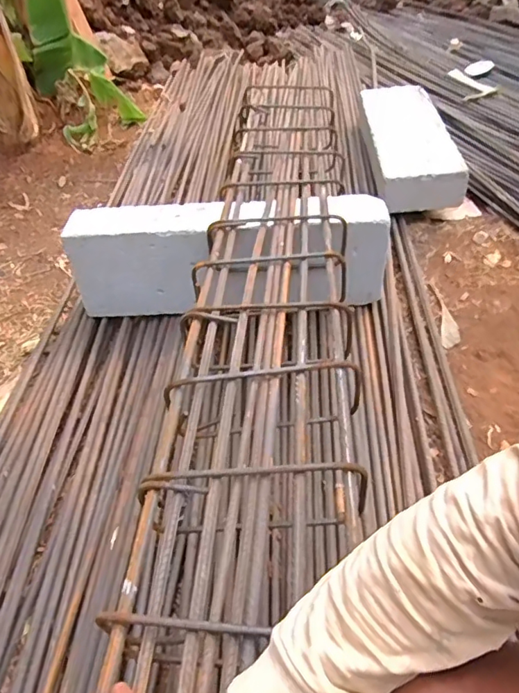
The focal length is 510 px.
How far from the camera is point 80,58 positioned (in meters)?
1.751

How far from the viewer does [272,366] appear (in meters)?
0.636

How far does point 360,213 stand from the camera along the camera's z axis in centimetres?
92.7

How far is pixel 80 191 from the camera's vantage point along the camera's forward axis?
1.574 metres

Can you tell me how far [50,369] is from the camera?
39.22 inches

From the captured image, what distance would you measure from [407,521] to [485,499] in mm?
48

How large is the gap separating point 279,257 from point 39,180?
112.1 centimetres

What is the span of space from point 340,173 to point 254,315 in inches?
22.82

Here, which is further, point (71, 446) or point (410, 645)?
point (71, 446)

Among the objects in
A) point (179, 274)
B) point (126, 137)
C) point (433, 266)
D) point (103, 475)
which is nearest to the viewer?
point (103, 475)

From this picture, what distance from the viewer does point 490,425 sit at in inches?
34.22

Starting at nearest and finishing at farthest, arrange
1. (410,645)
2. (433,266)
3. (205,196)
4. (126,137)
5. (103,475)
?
(410,645) → (103,475) → (433,266) → (205,196) → (126,137)

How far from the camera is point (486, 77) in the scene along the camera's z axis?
2063 millimetres

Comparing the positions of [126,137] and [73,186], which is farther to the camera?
[126,137]

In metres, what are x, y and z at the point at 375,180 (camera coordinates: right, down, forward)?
(0.324, -0.464, 1.425)

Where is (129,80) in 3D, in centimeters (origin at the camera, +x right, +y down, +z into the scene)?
(-52.7, -107.7, 206.8)

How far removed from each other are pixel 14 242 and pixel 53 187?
0.253 metres

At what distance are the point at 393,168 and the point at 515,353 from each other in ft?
1.827

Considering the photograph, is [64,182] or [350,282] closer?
[350,282]

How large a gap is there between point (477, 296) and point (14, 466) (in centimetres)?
96.2

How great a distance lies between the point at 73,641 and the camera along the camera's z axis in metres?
0.635

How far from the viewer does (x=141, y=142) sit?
1.719m

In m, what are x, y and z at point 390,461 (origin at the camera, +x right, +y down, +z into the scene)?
(0.202, 0.177, 0.788)
